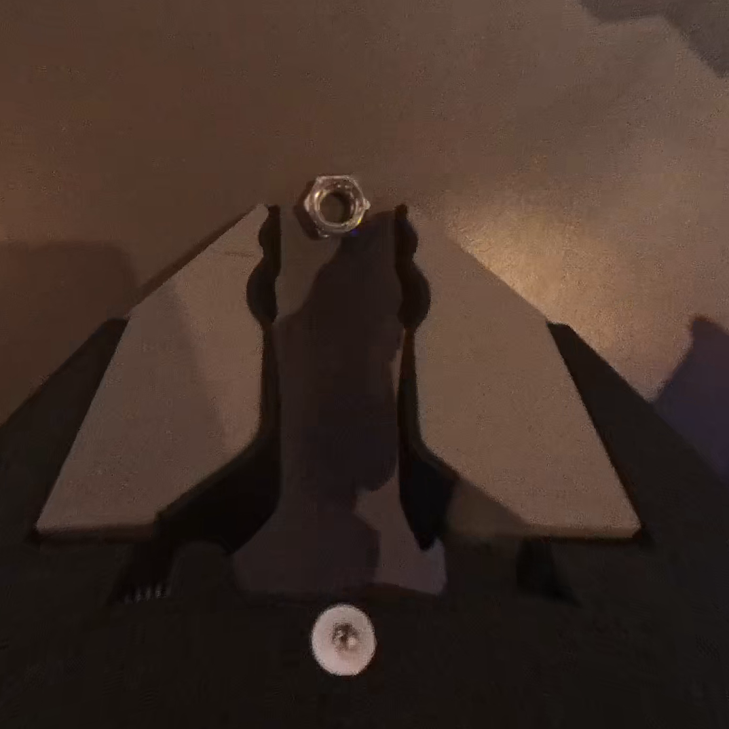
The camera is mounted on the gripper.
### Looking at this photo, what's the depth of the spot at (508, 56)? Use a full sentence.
The camera sees the spot at (508, 56) at a depth of 14.9 cm.

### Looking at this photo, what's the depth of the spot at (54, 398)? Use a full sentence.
The camera sees the spot at (54, 398) at a depth of 7.9 cm.

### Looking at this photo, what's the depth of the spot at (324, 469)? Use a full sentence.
The camera sees the spot at (324, 469) at a depth of 15.8 cm.

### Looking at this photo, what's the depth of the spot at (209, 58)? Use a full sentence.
The camera sees the spot at (209, 58) at a depth of 14.1 cm.

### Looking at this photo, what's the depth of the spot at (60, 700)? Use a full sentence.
The camera sees the spot at (60, 700) at a depth of 5.1 cm.

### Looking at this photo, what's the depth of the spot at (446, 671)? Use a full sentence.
The camera sees the spot at (446, 671) at a depth of 5.4 cm.

